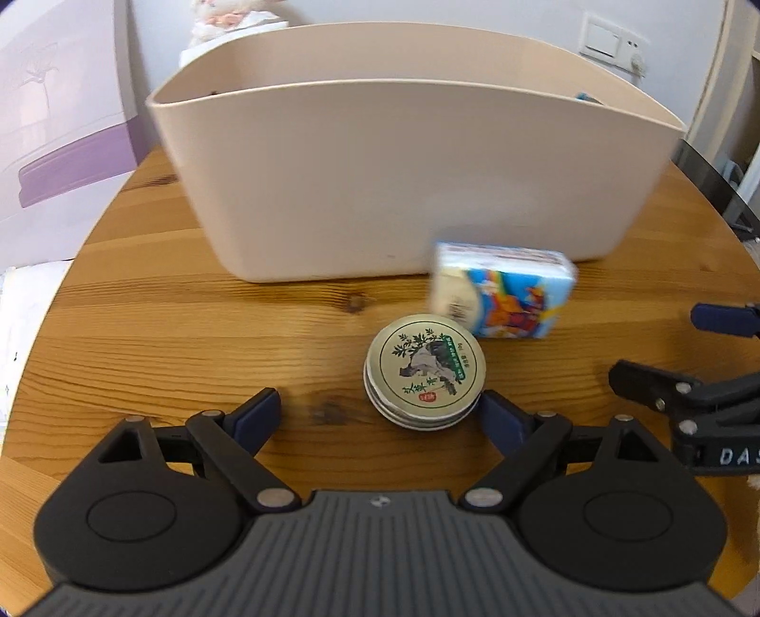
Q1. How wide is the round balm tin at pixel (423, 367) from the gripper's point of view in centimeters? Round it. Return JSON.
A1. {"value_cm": 5}

